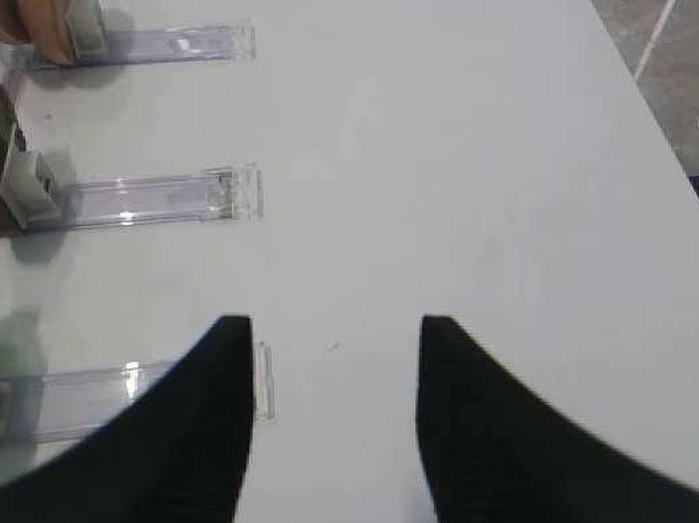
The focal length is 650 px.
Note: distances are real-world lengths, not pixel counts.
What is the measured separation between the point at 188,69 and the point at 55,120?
0.094 metres

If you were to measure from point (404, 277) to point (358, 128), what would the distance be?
118mm

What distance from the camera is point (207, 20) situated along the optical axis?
1.555ft

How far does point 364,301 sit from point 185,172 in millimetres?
138

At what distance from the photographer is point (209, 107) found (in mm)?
423

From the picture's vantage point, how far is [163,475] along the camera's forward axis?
6.8 centimetres

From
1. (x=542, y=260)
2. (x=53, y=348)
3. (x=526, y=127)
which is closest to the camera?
(x=53, y=348)

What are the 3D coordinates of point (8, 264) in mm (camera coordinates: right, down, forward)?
(-179, 1, 340)

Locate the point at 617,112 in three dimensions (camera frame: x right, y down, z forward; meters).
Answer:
(0.181, -0.101, 0.441)

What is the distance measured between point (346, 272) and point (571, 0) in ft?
1.046

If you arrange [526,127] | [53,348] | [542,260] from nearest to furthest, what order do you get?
[53,348] < [542,260] < [526,127]

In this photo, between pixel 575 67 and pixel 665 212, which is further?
pixel 575 67

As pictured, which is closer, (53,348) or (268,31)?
(53,348)

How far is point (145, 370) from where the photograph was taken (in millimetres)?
315

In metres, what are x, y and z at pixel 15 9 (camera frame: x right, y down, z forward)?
(-0.196, -0.147, 0.373)

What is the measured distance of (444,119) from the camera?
429 millimetres

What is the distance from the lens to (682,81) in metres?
1.657

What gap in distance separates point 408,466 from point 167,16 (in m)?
0.365

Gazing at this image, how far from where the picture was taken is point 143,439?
0.076m

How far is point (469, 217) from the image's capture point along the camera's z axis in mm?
381

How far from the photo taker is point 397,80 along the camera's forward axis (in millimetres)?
449

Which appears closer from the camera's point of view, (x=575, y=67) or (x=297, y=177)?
(x=297, y=177)

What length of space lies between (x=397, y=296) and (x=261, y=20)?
0.839 ft
